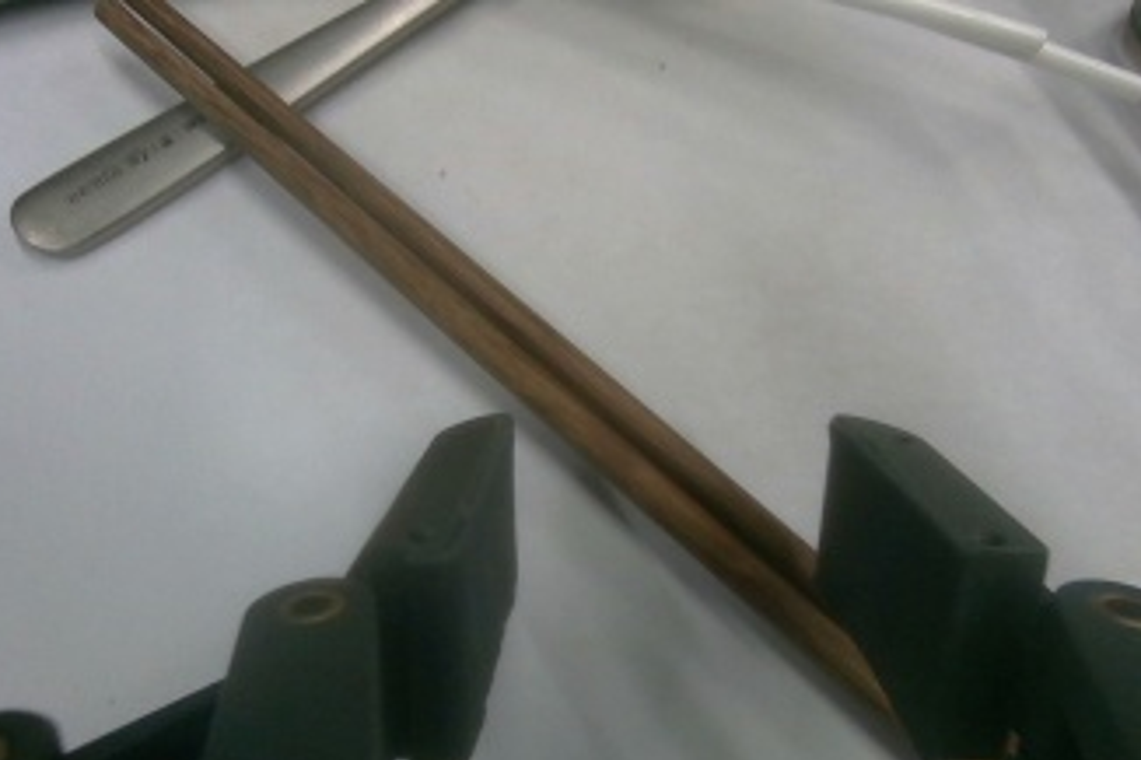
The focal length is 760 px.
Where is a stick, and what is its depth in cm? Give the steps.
Position in the image: (687, 495)
Edges: (487, 366), (533, 314)
Span in pixels = sqrt((533 - 487)**2 + (366 - 314)**2) = 69 px
Real span ~ 1.2 cm
Depth = focal length * real span / span in pixels = 760 * 1.2 / 69 = 13.2 cm
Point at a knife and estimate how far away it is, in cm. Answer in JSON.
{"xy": [85, 204], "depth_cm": 12.1}
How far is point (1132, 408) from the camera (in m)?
0.144
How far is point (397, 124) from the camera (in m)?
0.136
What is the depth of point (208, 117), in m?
0.128
